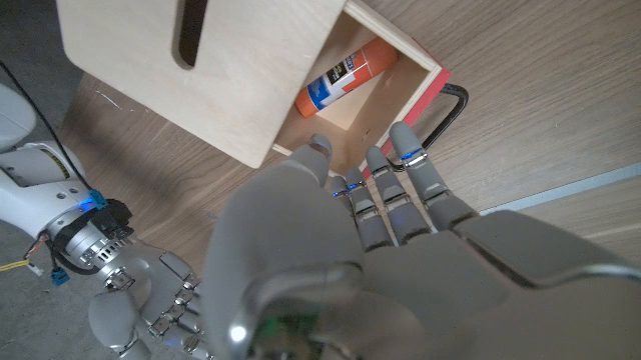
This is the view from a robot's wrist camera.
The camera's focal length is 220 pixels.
Taking the glue stick near (348,72) as the reference, the black loop handle near (448,108) is farther away by 35 mm.
Between the surface at (255,103) and the surface at (383,70), the lens is nearest to the surface at (255,103).
Going straight from the glue stick near (348,72) to the surface at (566,30) covers 198 mm.
From where the picture was taken, the surface at (187,55) is about 162 mm away.
The distance of the surface at (187,122) from the black loop handle near (448,108) is about 266 mm.
The surface at (140,228) and the surface at (187,55) sit about 502 mm from each other.
As far as I can tell, the surface at (568,155) is 263 mm from the camera.
Of the surface at (187,122) and the surface at (140,228), the one in front from the camera's view is the surface at (187,122).
